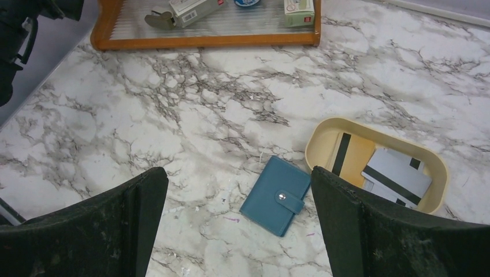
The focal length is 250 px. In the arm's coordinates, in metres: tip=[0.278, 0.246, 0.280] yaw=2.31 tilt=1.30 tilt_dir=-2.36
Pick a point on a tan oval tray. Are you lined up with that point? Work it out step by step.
Tan oval tray: at (336, 125)
Going straight down, the gripper lands at: (268, 220)
Error right in the image ~ 0.117 m
Error up in the image ~ 0.143 m
Image right, in the arm's axes = (cos(yaw), sin(yaw)) = (cos(2.31), sin(2.31)) = (-0.674, 0.739)
Image up, in the arm's axes = (-sin(yaw), cos(yaw)) = (-0.739, -0.674)
Move = error right * image right + error up * image up = 0.117 * (-0.674, 0.739) + 0.143 * (-0.739, -0.674) = (-0.185, -0.010) m
Goal = tip + move = (0.278, 0.246) + (-0.185, -0.010) = (0.093, 0.236) m
Length of the move = sqrt((-0.185)**2 + (-0.010)**2) = 0.185 m
Lined up (within 0.02 m)? 0.185 >= 0.02, so no
